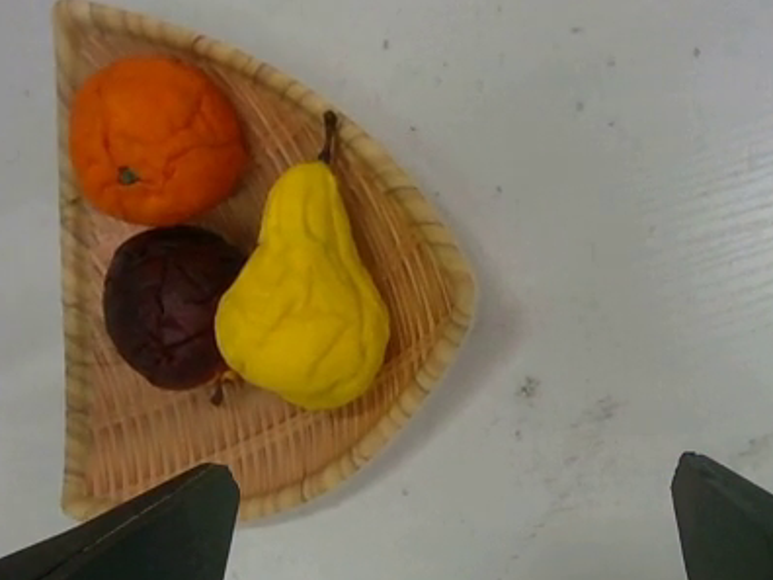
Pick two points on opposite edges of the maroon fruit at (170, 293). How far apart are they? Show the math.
Actual span ≈ 6.7 cm
Edges: (154, 384), (183, 225)
Span in the image = sqrt((183 - 154)^2 + (384 - 225)^2) = 162 px
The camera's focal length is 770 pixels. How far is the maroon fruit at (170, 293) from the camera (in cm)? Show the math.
Distance from the camera = focal length * actual span / span in the image = 770 * 6.7 / 162 = 31.8 cm
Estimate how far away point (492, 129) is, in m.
0.306
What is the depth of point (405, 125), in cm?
32.3
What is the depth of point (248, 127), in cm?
32.9
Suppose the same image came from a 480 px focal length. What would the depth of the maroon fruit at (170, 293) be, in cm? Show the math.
Distance from the camera = focal length * actual span / span in the image = 480 * 6.7 / 162 = 19.9 cm
